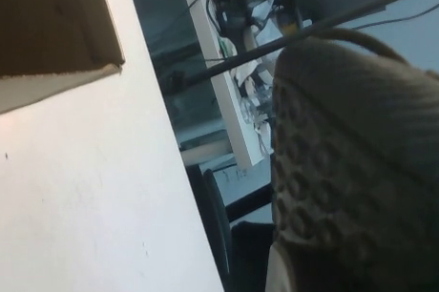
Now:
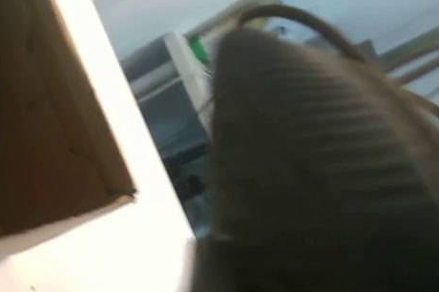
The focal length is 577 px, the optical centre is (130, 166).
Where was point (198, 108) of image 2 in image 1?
[190, 1]
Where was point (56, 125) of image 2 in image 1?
out of view
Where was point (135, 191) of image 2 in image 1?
[123, 62]
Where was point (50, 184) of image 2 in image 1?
[32, 45]
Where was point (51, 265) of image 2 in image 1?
[27, 136]
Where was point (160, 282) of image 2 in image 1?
[136, 169]
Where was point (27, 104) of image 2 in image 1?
out of view
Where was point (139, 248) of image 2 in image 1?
[118, 133]
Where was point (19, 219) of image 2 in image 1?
out of view
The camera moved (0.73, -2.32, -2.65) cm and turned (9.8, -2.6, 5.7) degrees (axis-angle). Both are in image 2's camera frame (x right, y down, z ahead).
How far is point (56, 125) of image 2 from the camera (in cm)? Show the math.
In image 1: out of view, so can't triangulate
Estimated depth: about 46.2 cm
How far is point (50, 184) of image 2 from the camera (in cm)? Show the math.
In image 1: (32, 45)
Lens distortion: small
With the camera's turn undone = (32, 45) rotated by (-9.8, 2.6, -5.7) degrees = (54, 154)
Parallax in y = 154 - 184 = -30 px
Pixels from centre = 154 - 166 = -12 px
Depth = (focal length * move down - pixels from centre * move ahead) / parallax = (577 * (-2.32) - (-12) * (-2.65)) / (-30) = (-1338.64 - 31.8) / (-30) = -1370.44 / (-30) = 45.7 cm
